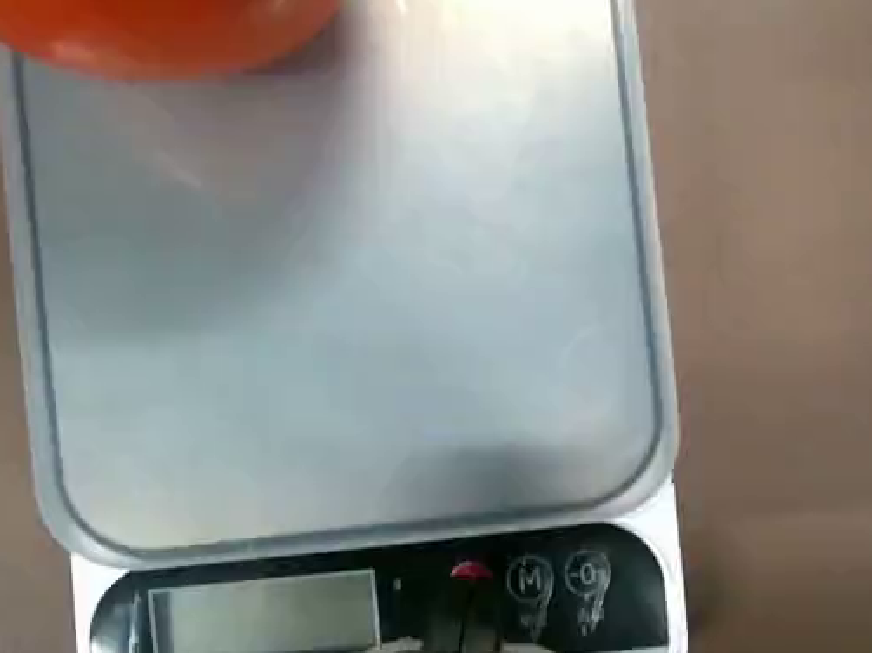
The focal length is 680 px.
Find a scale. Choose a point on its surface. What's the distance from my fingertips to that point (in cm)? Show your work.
Where the fingertips would meet: pixel (474, 613), depth: about 15.6 cm
Scale: pixel (343, 297), depth: about 14.9 cm
Forward = object depth - fingertip depth = 14.9 - 15.6 = -0.7 cm
Right of the fingertips: about -2.9 cm
Down from the fingertips: about -7.2 cm
Total distance = sqrt(forward^2 + right^2 + down^2) = sqrt((-0.7)^2 + (-2.9)^2 + (-7.2)^2) = 7.8 cm
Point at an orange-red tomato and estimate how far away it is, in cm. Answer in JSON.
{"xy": [103, 21], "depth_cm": 10.3}
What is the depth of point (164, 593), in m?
0.161
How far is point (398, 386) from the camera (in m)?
0.150
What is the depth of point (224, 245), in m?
0.147
